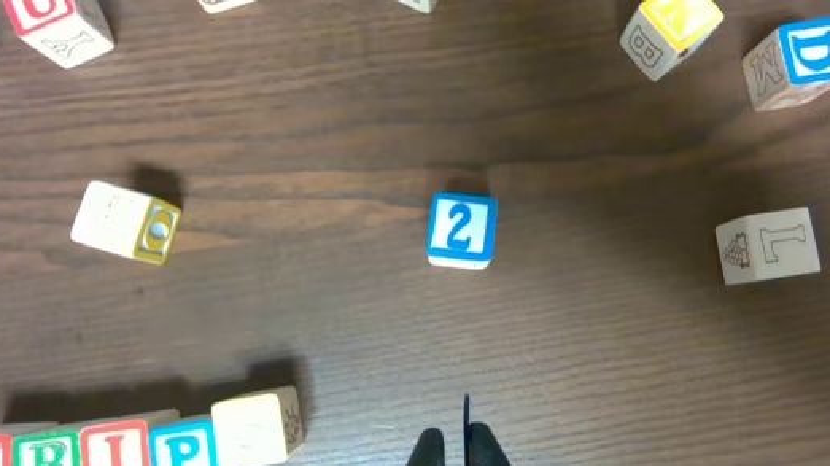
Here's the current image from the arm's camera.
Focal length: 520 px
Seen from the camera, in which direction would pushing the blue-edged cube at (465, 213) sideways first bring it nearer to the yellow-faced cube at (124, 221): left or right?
Left.
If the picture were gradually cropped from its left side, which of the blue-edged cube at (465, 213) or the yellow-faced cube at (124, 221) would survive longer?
The blue-edged cube.
